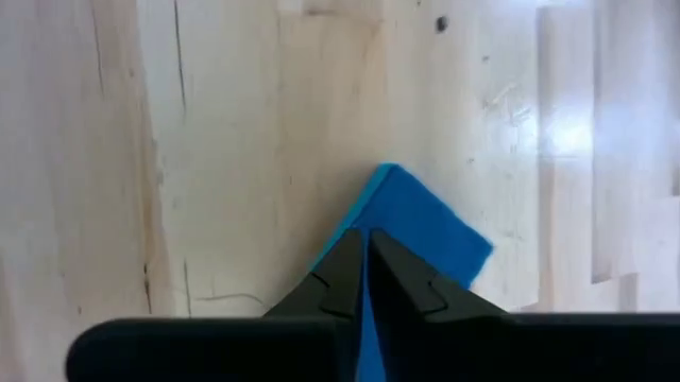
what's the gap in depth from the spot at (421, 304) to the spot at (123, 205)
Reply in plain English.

The spot at (123, 205) sits deeper in the scene than the spot at (421, 304), by 0.053 metres.

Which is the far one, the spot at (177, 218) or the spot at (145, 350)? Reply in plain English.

When the spot at (177, 218) and the spot at (145, 350) are compared by camera distance, the farther is the spot at (177, 218).

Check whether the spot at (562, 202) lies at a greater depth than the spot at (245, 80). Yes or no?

Yes.

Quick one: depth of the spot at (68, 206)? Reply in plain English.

From where the picture was taken, the spot at (68, 206) is about 0.109 metres away.

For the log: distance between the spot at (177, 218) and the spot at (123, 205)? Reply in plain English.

The estimated distance from the spot at (123, 205) to the spot at (177, 218) is 0.017 metres.

